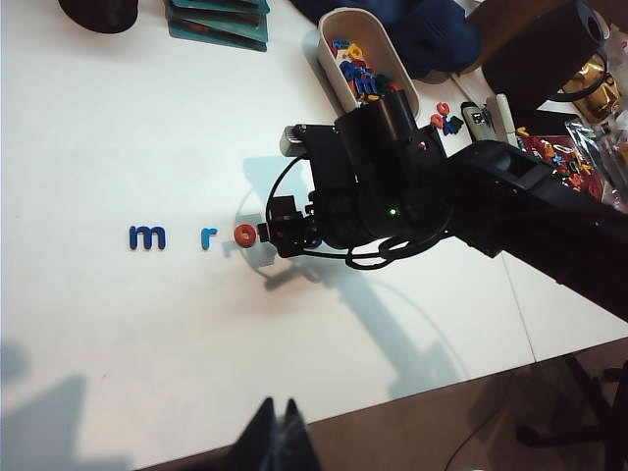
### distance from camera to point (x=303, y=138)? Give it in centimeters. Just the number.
43.2

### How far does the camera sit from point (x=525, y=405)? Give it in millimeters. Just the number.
1640

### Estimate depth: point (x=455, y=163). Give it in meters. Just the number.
0.311

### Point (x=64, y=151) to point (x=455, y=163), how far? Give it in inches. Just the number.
14.9

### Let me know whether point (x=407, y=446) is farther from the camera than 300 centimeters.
no

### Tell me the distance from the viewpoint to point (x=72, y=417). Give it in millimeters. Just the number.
381

